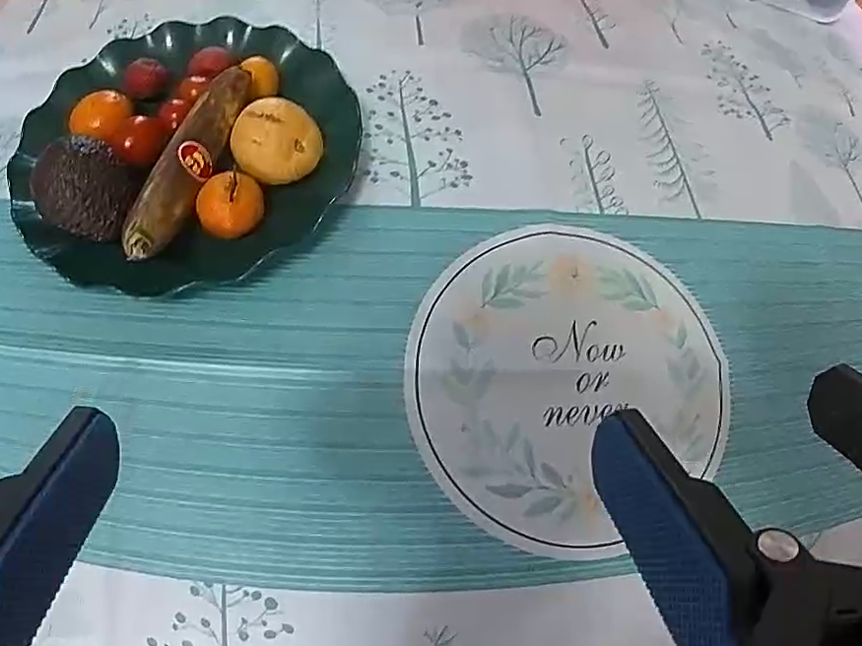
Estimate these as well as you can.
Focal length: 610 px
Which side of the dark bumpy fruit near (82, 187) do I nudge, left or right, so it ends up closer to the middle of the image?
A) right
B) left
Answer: B
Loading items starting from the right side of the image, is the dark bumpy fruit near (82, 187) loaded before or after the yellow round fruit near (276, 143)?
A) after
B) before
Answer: A
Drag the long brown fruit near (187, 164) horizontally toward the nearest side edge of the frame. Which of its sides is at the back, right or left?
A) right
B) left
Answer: A
